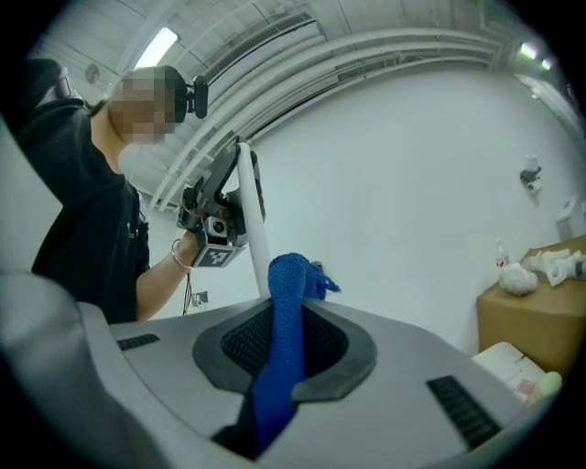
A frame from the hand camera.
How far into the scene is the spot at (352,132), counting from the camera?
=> That's 86.9cm.
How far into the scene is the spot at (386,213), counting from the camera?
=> That's 64.1cm.
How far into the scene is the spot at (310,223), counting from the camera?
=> That's 85.0cm.
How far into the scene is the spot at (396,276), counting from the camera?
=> That's 55.0cm.
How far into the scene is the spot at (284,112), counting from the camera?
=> That's 122.4cm.
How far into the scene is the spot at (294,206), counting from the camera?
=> That's 94.5cm.
